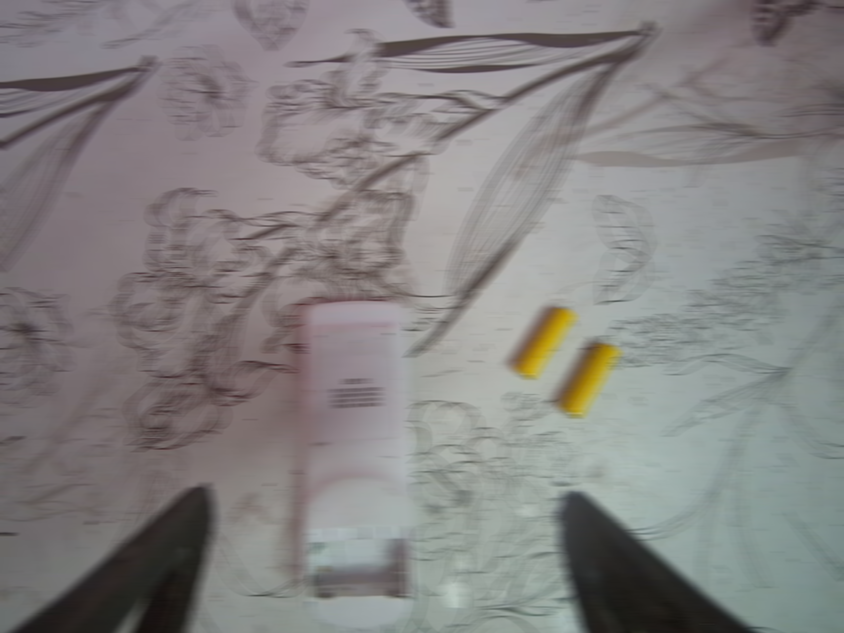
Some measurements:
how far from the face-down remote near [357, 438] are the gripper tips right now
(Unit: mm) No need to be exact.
91 mm
